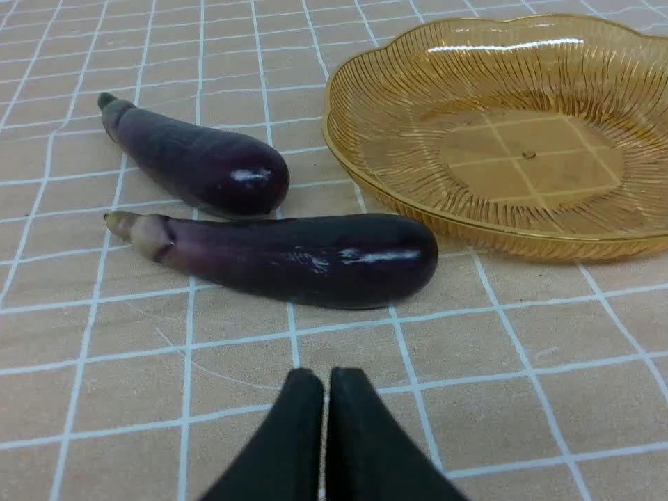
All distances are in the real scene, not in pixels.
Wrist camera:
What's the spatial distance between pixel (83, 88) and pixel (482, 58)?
Around 0.304 m.

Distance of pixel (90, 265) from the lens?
Roughly 0.333 m from the viewpoint.

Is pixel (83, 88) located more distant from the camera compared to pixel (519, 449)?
Yes

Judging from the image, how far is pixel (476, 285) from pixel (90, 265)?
My estimate is 0.201 m.

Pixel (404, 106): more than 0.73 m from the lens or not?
No

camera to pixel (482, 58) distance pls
The depth is 0.438 m.

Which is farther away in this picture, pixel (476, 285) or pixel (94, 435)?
Pixel (476, 285), by depth.

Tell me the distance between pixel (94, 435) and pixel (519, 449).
Somewhere around 0.168 m.

